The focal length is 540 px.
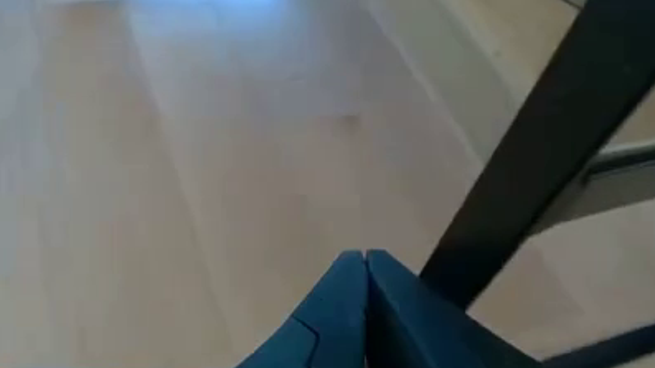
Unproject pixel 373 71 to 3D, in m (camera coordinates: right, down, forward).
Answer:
(0.026, -0.064, 0.306)

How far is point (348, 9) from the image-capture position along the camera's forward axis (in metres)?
0.341

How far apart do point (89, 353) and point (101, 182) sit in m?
0.075

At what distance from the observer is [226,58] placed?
0.948 ft

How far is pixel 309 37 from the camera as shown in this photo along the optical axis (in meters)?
0.316

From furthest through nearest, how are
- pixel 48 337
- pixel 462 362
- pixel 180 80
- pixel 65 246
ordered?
pixel 180 80
pixel 65 246
pixel 48 337
pixel 462 362

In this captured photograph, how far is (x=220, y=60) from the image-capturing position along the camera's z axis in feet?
0.945

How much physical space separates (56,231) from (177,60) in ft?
0.382

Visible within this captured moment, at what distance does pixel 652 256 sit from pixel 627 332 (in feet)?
0.164

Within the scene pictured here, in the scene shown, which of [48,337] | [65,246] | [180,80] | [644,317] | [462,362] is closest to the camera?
[462,362]

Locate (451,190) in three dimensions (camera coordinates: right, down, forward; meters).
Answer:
(0.059, 0.003, 0.259)

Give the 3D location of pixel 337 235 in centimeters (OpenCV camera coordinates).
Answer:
(0.4, 2.2, 23.0)

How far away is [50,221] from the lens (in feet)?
0.681

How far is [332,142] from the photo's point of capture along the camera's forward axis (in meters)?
0.264

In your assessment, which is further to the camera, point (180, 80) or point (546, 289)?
point (180, 80)

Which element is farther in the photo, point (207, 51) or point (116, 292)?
point (207, 51)

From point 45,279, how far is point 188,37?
0.158 metres

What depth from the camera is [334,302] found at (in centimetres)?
7.9

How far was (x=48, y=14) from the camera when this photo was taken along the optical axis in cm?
28.4

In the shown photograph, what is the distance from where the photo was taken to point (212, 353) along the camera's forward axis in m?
0.188

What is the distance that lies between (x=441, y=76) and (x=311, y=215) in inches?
5.25

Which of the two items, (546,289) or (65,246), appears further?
(546,289)
